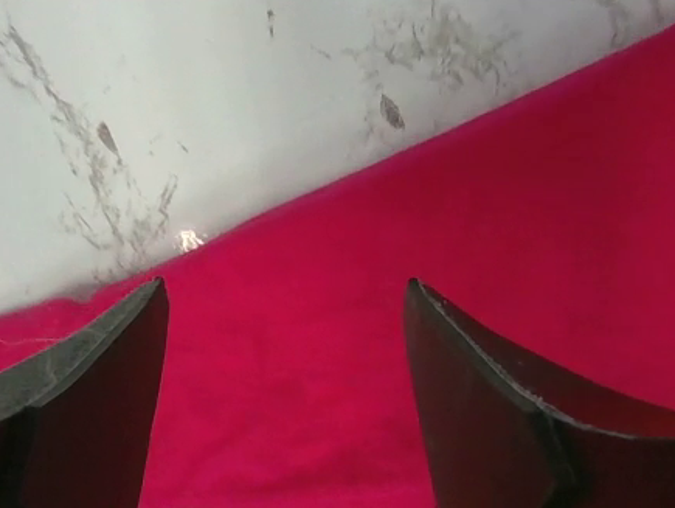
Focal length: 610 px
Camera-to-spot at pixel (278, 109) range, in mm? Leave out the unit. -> 218
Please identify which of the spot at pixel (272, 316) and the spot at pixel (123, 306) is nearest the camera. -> spot at pixel (123, 306)
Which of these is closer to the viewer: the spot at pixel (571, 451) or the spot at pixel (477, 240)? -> spot at pixel (571, 451)
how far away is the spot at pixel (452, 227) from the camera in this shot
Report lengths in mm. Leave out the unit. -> 199
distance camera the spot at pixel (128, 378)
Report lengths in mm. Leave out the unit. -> 112
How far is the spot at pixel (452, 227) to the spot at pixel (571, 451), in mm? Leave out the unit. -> 138
